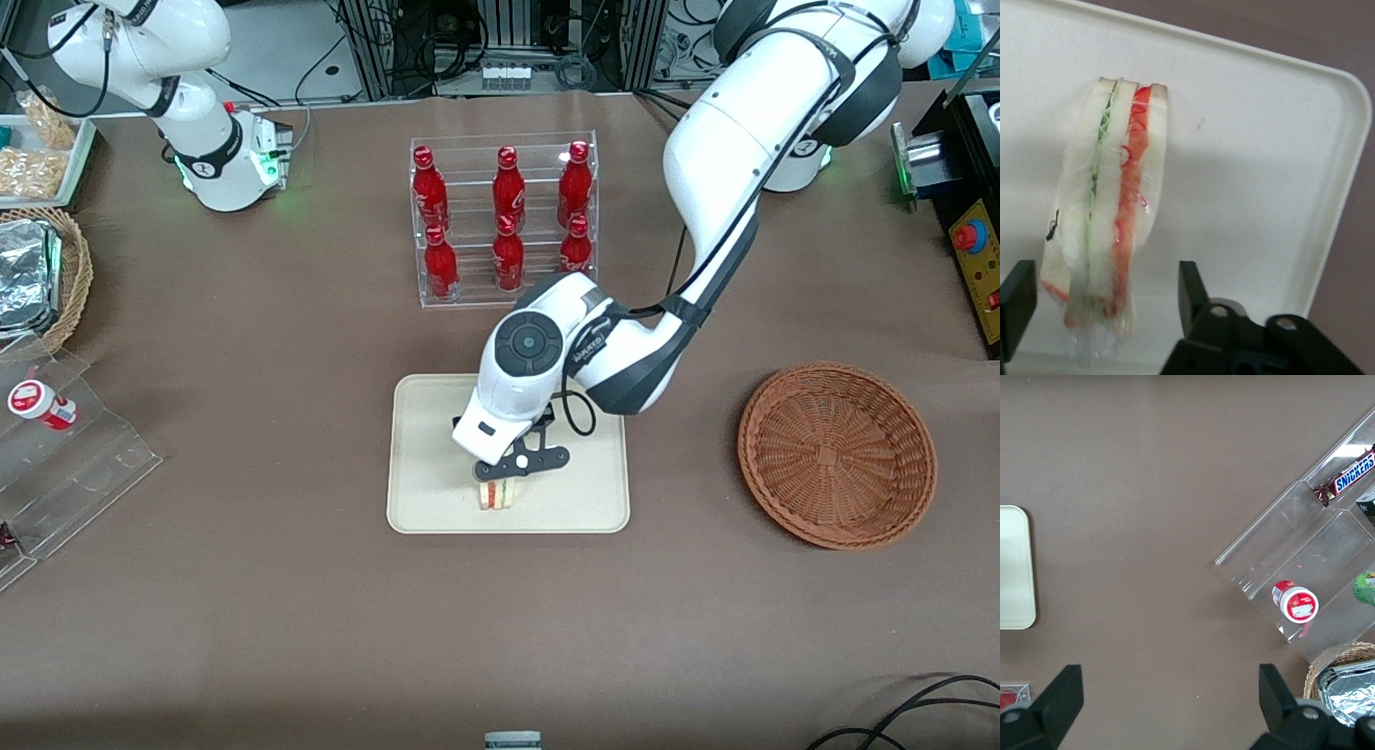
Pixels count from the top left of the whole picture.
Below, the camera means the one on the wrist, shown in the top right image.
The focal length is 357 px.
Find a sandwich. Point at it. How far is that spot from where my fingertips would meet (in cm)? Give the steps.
Where the fingertips would meet: at (1108, 274), depth: about 16.3 cm
Sandwich: at (1109, 202), depth: about 18.0 cm
Ahead = object depth - fingertip depth = 18.0 - 16.3 = 1.7 cm
Right of the fingertips: about -0.1 cm
Down from the fingertips: about -3.1 cm
Distance = sqrt(ahead^2 + right^2 + down^2) = sqrt(1.7^2 + (-0.1)^2 + (-3.1)^2) = 3.5 cm
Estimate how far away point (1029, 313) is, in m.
0.154
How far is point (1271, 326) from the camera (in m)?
0.107
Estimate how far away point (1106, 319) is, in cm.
17.8
